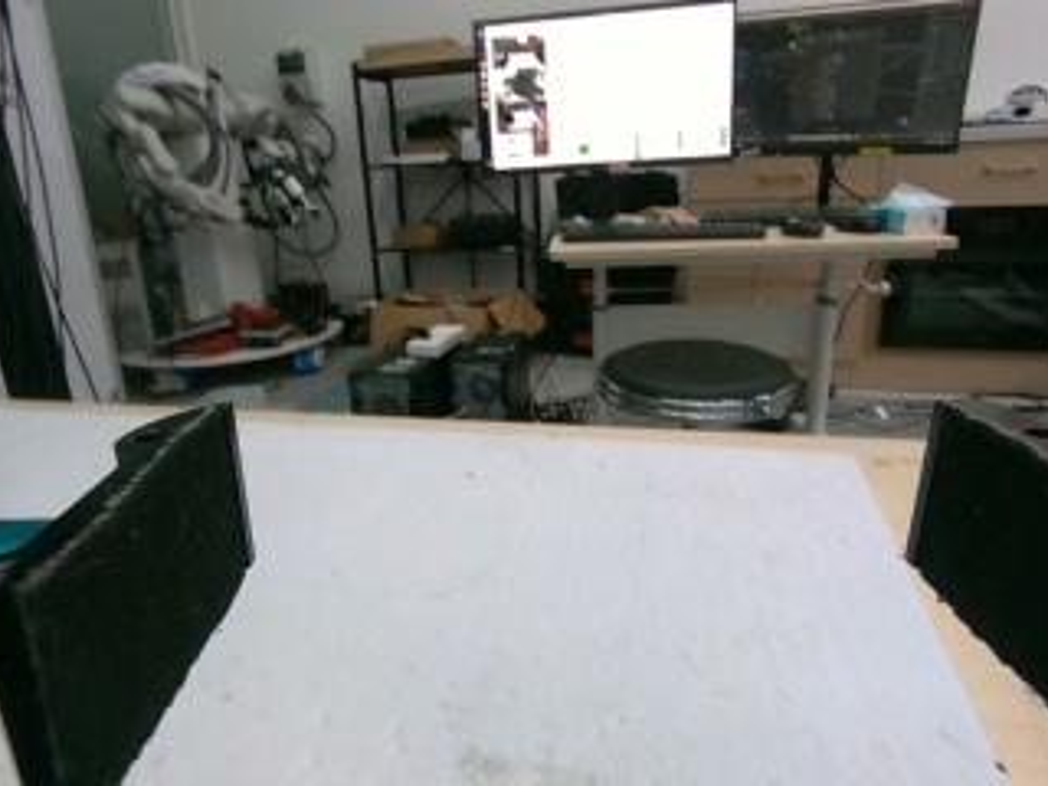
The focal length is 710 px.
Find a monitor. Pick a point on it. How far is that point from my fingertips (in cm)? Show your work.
Where the fingertips would meet: pixel (557, 433), depth ≈ 11.2 cm
Monitor: pixel (604, 80), depth ≈ 171.2 cm
Forward = object depth - fingertip depth = 171.2 - 11.2 = 160.0 cm
Right of the fingertips ≈ 23.9 cm
Down from the fingertips ≈ -75.8 cm
Straight-line distance = √(forward² + right² + down²) = √(160.0² + 23.9² + (-75.8)²) = 178.7 cm
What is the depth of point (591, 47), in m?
1.694
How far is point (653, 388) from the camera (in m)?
1.100
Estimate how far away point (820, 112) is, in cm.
169.8
